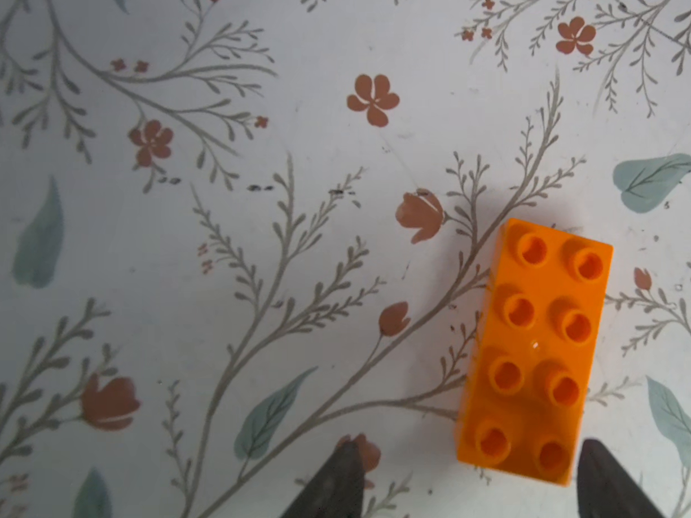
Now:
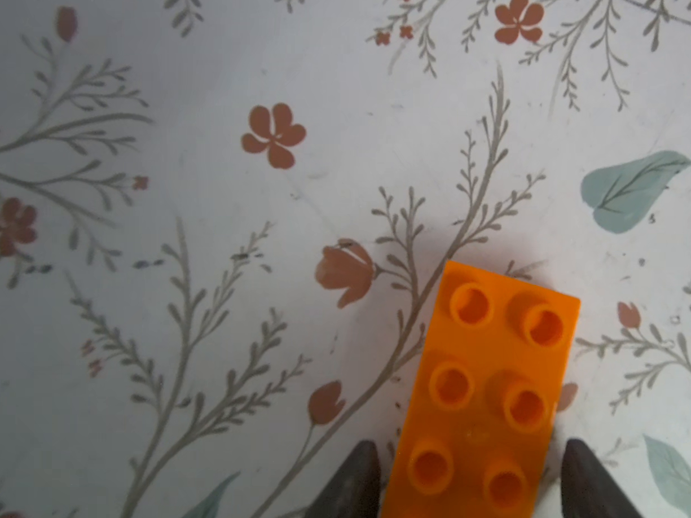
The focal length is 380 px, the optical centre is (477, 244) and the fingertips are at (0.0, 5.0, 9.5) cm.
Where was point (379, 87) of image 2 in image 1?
[461, 73]
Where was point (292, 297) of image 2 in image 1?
[375, 230]
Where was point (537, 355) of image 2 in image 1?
[585, 288]
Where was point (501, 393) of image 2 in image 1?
[558, 316]
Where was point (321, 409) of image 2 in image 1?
[389, 323]
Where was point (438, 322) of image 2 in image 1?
[505, 261]
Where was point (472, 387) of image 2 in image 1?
[536, 311]
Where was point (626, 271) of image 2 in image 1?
[643, 244]
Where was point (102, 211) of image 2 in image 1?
[227, 141]
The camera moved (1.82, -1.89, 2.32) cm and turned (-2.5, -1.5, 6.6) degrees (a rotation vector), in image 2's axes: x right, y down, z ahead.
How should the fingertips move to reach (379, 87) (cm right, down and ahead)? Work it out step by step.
Match in image 1: (461, 73)
Lens distortion: small
With the camera's turn undone = (461, 73) rotated by (2.5, 1.5, -6.6) degrees = (450, 55)
Disparity in x = 450 - 379 = 71 px
Pixels from centre = 450 - 477 = -27 px
Depth = (focal length × move right - pixels from centre × move ahead) / disparity = (380 × 1.82 - (-27) × 2.32) / 71 = (691.6 - (-62.64)) / 71 = 754.24 / 71 = 10.6 cm
Right of the camera ≈ -2.7 cm
Down from the camera ≈ -4.1 cm
Offset = (right, down, depth) - fingertips = (-2.7, -4.1, 10.6) - (0.0, 5.0, 9.5) = (-2.7, -9.1, 1.1) cm
Would the fingertips close on that exact spot? no
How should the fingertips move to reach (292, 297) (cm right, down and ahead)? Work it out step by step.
Match in image 1: (375, 230)
Lens distortion: small
With the camera's turn undone = (375, 230) rotated by (2.5, 1.5, -6.6) degrees = (384, 225)
Disparity in x = 384 - 292 = 92 px
Pixels from centre = 384 - 477 = -93 px
Depth = (focal length × move right - pixels from centre × move ahead) / disparity = (380 × 1.82 - (-93) × 2.32) / 92 = (691.6 - (-215.76)) / 92 = 907.36 / 92 = 9.9 cm
Right of the camera = (x - centre x) × depth / focal length = (292 - 477) × 9.9 / 380 = -4.8 cm
Down from the camera = (y - centre y) × depth / focal length = (297 - 244) × 9.9 / 380 = 1.4 cm
Offset = (right, down, depth) - fingertips = (-4.8, 1.4, 9.9) - (0.0, 5.0, 9.5) = (-4.8, -3.6, 0.4) cm
Would the fingertips close on that exact spot? no
